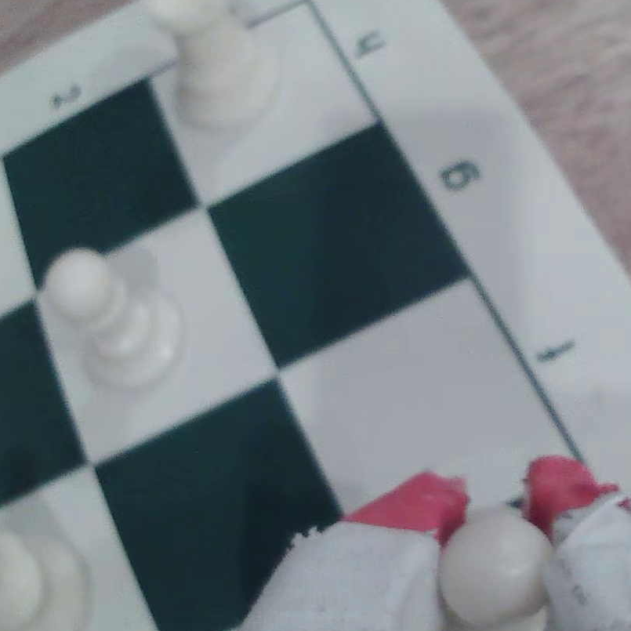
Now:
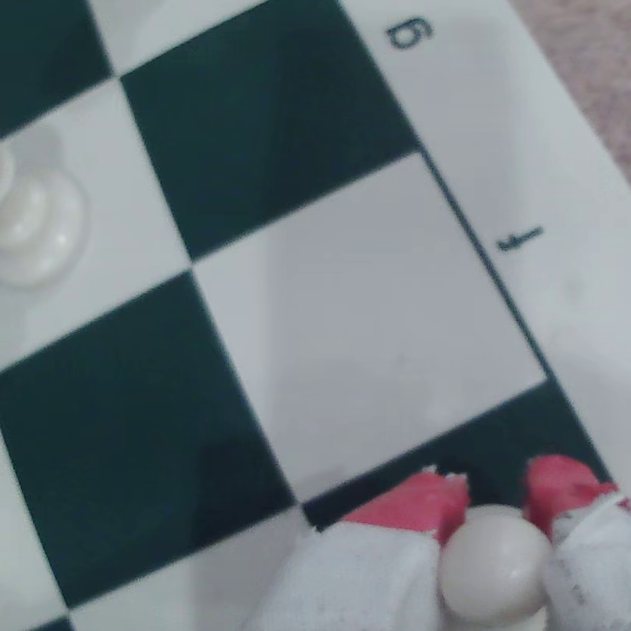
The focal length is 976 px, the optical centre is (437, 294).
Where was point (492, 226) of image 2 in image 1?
[533, 342]
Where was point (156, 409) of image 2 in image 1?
[250, 494]
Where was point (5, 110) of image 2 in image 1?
[102, 232]
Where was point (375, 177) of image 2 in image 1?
[433, 300]
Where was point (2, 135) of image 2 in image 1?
[105, 256]
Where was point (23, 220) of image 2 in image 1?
[131, 334]
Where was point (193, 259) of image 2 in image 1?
[279, 368]
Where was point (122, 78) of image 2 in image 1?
[209, 209]
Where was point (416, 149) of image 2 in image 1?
[468, 276]
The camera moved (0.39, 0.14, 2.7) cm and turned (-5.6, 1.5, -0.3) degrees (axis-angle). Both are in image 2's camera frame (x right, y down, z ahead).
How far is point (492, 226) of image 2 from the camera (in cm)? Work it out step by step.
Match in image 1: (533, 342)
Lens distortion: small
With the camera's turn undone = (533, 342) rotated by (5.6, -1.5, 0.3) degrees = (507, 247)
Parallax in y = 247 − 226 = 21 px
Pixels from centre = 247 − 294 = -47 px
Depth = (focal length × move down − pixels from centre × move ahead) / parallax = (976 × 0.14 − (-47) × 2.7) / 21 = (136.64 − (-126.9)) / 21 = 263.54 / 21 = 12.5 cm
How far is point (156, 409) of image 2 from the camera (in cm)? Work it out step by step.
Match in image 1: (250, 494)
Lens distortion: too large to triangulate
Depth by eye ≈ 12.9 cm
